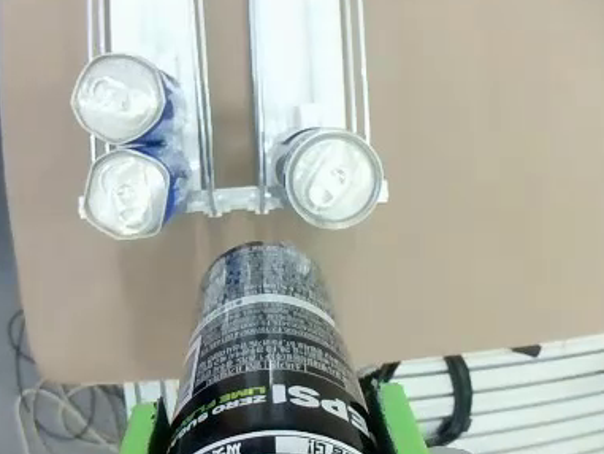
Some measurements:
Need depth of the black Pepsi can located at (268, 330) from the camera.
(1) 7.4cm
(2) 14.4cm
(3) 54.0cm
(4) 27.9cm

(2)

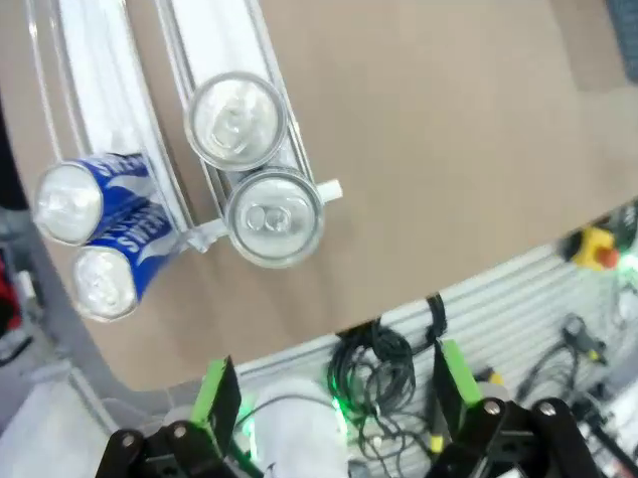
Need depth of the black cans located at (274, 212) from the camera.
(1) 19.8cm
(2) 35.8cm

(1)

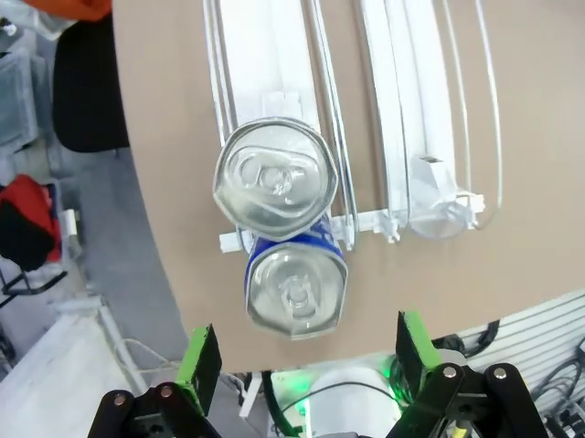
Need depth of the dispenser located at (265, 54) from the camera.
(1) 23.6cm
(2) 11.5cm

(1)

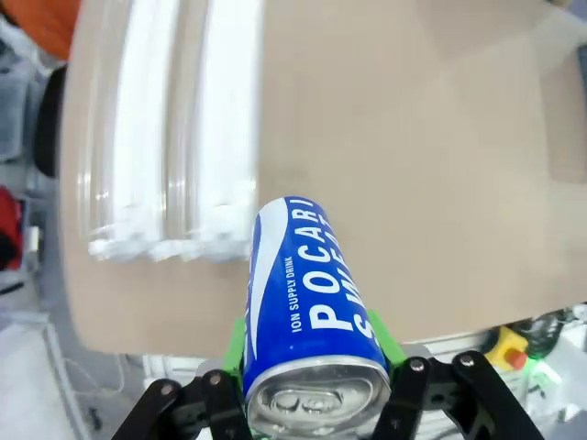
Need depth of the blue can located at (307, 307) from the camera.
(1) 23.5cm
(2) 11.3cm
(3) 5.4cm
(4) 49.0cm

(2)

